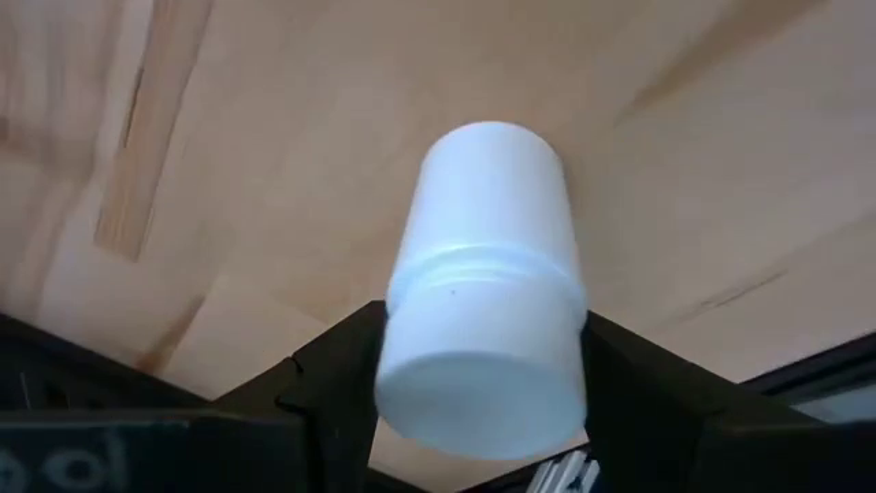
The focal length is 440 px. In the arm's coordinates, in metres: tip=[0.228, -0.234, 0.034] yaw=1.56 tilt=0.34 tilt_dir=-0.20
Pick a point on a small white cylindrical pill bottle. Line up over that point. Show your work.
Small white cylindrical pill bottle: pixel (478, 341)
Spot straight below the gripper: (482, 327)
Gap right in the picture ≈ -0.002 m
Gap up in the picture ≈ 0.027 m (measured in the arm's xy plane; from this camera angle, the point appears below the landing spot)
Picture right, in the arm's axes = (cos(yaw), sin(yaw)) = (cos(1.56), sin(1.56)) = (0.011, 1.000)
Picture up, in the arm's axes = (-sin(yaw), cos(yaw)) = (-1.000, 0.011)
Move = gap right · picture right + gap up · picture up = -0.002 · (0.011, 1.000) + 0.027 · (-1.000, 0.011) = (-0.027, -0.002) m
New position = tip + move = (0.228, -0.234) + (-0.027, -0.002) = (0.201, -0.236) m
Distance to move = √((-0.027)² + (-0.002)²) = 0.027 m
Lined up before the move (within 0.02 m)? 0.027 ≥ 0.02, so no
